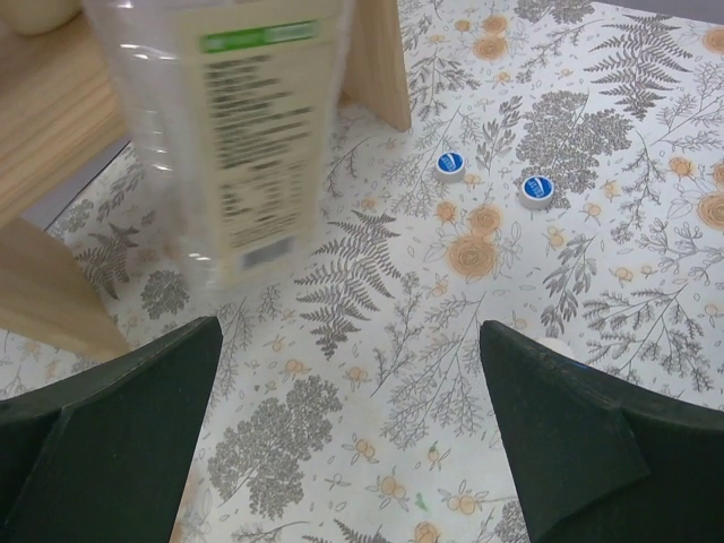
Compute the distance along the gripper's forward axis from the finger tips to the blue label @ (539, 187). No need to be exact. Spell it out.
Twenty-five centimetres
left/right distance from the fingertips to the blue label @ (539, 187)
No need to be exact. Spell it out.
Right seventeen centimetres
